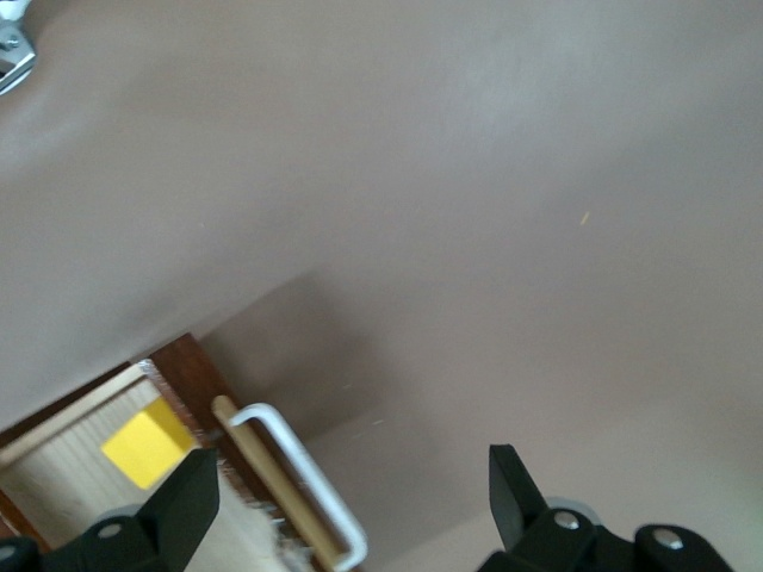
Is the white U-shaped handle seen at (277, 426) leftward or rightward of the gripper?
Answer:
Left.
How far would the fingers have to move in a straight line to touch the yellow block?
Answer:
10.6 in.
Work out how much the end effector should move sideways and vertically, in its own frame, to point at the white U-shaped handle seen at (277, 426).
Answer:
Left by 3.0 in / down by 3.2 in.
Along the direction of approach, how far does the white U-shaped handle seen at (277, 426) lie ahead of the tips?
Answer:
8.4 in.
